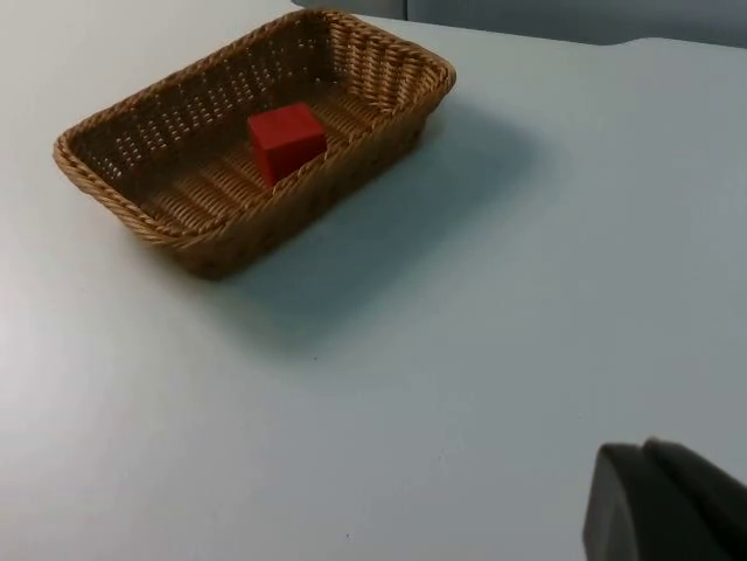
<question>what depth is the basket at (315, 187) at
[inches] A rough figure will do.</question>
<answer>About 21 in.</answer>
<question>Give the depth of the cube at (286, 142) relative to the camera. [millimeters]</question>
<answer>About 551 mm.</answer>
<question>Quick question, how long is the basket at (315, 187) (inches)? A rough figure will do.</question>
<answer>About 11 in.</answer>
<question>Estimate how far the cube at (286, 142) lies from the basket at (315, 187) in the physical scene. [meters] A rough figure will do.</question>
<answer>About 0.05 m.</answer>
